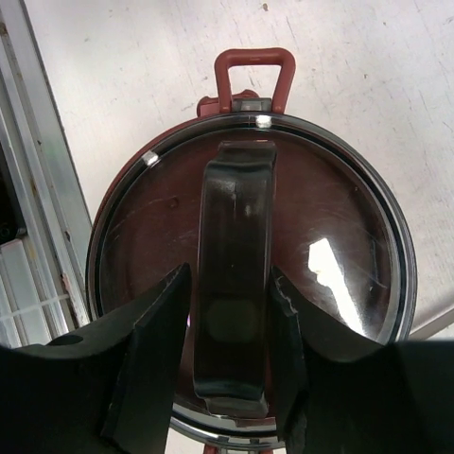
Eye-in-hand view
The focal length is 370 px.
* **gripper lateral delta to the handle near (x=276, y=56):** right: 21 millimeters
